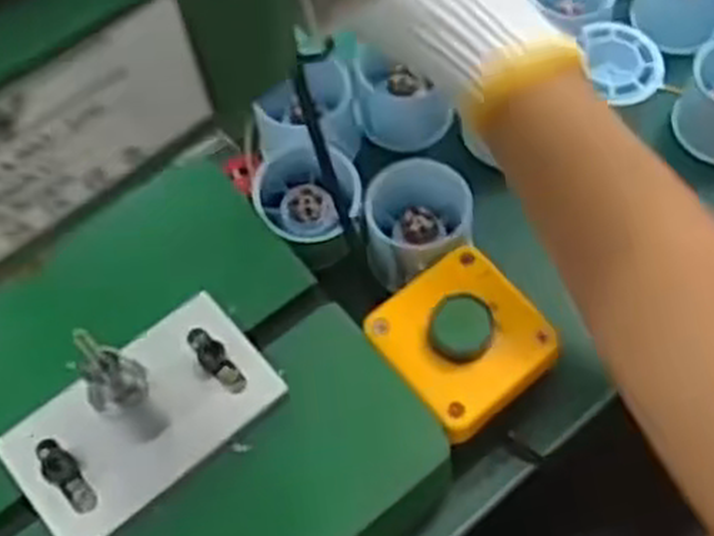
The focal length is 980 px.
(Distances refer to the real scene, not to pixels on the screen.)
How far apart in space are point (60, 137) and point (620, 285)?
27.8 centimetres

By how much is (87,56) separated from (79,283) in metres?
0.339

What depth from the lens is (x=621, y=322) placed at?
0.398 meters

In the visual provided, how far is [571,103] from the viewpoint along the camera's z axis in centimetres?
38.3

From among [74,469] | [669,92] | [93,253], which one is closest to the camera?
[74,469]

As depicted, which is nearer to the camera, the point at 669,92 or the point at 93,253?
the point at 93,253

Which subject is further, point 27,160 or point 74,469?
point 74,469

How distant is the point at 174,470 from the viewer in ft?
1.343

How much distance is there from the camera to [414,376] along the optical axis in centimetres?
43.2

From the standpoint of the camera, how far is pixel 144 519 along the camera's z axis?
0.403 metres

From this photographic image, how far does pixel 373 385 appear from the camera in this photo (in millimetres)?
421

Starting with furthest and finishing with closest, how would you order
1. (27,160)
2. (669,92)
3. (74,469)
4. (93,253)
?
(669,92)
(93,253)
(74,469)
(27,160)

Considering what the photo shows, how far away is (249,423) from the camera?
41.5 cm

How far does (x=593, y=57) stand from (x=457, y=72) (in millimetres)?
168

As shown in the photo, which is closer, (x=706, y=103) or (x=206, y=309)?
(x=206, y=309)

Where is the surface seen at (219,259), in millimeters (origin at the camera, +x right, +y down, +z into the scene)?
(-68, -5, 516)

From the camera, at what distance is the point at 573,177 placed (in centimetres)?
38.7

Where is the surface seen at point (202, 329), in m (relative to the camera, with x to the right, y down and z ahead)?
(-0.064, 0.025, 0.431)

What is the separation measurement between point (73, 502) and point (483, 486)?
0.179 metres

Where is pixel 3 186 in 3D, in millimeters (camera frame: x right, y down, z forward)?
(-55, -13, 164)

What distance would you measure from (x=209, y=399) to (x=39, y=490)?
0.069 metres

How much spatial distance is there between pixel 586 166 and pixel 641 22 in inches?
9.31

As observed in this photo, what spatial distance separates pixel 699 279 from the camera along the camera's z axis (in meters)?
0.380
